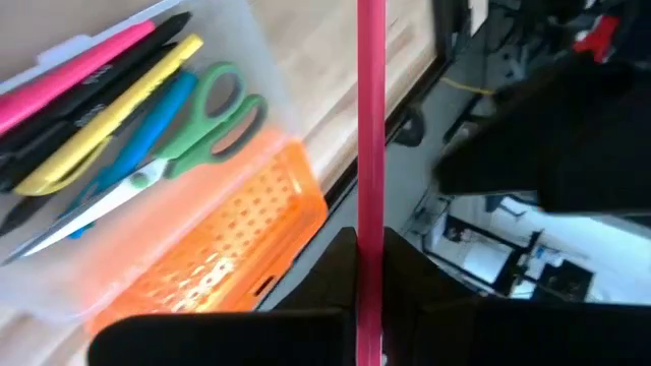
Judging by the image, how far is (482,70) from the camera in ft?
10.24

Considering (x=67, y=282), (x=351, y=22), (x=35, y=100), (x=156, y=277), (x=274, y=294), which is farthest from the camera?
(x=274, y=294)

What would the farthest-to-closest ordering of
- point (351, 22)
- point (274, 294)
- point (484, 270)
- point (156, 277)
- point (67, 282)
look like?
point (484, 270)
point (274, 294)
point (351, 22)
point (156, 277)
point (67, 282)

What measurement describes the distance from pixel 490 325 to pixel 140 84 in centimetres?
23.0

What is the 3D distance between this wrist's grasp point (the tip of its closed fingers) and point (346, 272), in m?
0.04

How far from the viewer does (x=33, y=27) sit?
171 millimetres

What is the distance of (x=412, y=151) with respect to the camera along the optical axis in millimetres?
2683

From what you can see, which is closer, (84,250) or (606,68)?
(606,68)

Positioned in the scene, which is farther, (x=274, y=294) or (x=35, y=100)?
(x=274, y=294)

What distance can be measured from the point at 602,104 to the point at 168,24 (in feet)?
0.78

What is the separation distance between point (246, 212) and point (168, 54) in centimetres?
16.4

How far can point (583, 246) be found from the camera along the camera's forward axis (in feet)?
9.92

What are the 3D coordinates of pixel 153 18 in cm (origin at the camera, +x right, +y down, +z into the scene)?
(-11.5, -10.5, 20.8)

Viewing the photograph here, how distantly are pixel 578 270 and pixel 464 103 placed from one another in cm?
186.3

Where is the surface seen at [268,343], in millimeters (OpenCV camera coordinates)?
(-7, 17, 35)

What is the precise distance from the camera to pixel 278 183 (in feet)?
1.15

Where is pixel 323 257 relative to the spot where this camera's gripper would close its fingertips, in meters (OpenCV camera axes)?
(-0.013, 0.000, -0.029)

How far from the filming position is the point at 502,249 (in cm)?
337.9

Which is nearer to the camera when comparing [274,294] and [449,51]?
[274,294]

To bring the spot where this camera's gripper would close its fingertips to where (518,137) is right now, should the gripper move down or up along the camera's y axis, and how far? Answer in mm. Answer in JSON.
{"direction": "up", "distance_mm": 33}

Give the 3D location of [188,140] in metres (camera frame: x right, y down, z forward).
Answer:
(-0.104, -0.030, 0.237)

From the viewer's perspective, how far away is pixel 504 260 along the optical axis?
3.33 meters

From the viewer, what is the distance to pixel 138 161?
22.0 centimetres

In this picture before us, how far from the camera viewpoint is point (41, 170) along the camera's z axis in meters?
0.18

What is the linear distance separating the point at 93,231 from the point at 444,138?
3.13m

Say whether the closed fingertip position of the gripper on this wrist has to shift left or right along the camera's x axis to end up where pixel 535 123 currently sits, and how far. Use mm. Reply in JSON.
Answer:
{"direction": "right", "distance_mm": 58}

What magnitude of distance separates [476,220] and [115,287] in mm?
3959
